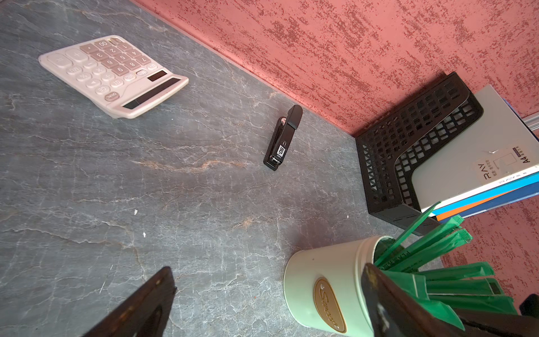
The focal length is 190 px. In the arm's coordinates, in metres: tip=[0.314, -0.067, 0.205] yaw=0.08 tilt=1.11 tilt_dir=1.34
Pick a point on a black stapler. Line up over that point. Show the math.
Black stapler: at (287, 123)
Where the gripper would land: (185, 284)
Offset right in the picture ≈ 0.134 m
Offset up in the picture ≈ 0.275 m
Picture right, in the arm's axes = (cos(yaw), sin(yaw)) = (cos(0.08), sin(0.08)) = (0.997, 0.080)
Picture up, in the arm's axes = (-sin(yaw), cos(yaw)) = (-0.080, 0.997)
Move = offset right × picture right + offset up × picture up = 0.134 × (0.997, 0.080) + 0.275 × (-0.080, 0.997) = (0.112, 0.285) m
Target = tip + move = (0.314, -0.067) + (0.112, 0.285) = (0.426, 0.218) m
Distance to move = √(0.112² + 0.285²) = 0.306 m
Lined up to begin with (within 0.02 m)? 0.306 ≥ 0.02, so no
